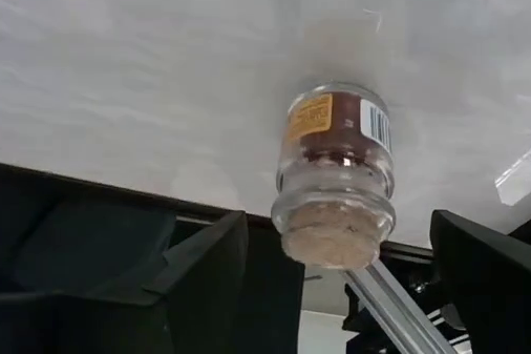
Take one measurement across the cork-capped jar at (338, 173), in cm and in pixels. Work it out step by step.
Actual size ≈ 7.1 cm
Edges: (325, 267), (351, 85)
Apparent size = √((351 − 325)² + (267 − 85)²) = 184 px
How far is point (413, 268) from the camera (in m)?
0.220
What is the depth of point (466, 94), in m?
0.139
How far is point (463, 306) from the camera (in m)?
0.088
